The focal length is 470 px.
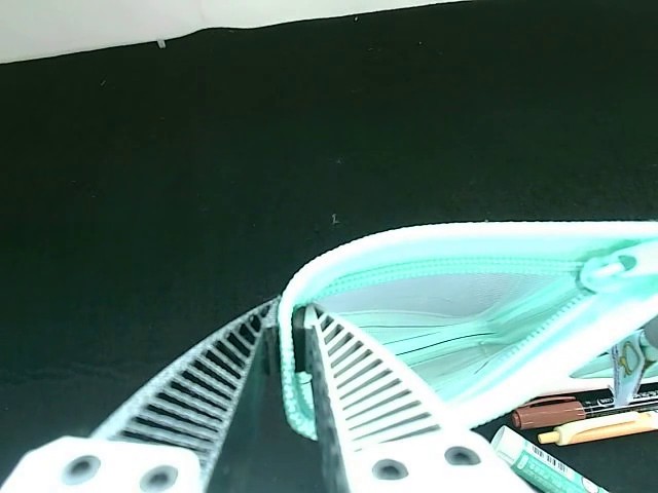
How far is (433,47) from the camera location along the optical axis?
32.1 centimetres

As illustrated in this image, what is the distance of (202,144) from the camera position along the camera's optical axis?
313 millimetres

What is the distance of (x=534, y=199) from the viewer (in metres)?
0.297

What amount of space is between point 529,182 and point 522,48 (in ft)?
0.312

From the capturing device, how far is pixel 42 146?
12.50 inches

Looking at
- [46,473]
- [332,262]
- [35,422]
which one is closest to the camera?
[46,473]

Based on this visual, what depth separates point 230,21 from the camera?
33.6cm

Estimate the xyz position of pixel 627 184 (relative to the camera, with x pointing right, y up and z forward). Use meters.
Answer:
(0.196, 0.036, 0.297)

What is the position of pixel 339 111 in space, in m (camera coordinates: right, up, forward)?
(0.015, 0.087, 0.315)

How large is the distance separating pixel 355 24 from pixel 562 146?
0.162m

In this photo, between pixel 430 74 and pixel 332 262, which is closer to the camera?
pixel 332 262

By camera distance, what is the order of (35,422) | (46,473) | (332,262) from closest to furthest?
(46,473) → (332,262) → (35,422)

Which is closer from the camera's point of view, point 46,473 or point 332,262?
point 46,473

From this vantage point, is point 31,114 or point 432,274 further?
point 31,114

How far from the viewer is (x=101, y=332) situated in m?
0.291

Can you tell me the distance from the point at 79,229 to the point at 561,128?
0.321 meters

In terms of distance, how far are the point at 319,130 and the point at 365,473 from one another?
26.2cm

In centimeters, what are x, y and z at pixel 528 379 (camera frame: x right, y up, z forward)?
(6.9, -4.5, 15.3)

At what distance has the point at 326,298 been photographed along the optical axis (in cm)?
15.2

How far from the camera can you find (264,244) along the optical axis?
29.8 centimetres

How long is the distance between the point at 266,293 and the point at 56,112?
0.632ft

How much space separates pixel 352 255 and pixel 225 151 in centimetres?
19.3

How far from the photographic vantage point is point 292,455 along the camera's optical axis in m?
0.275
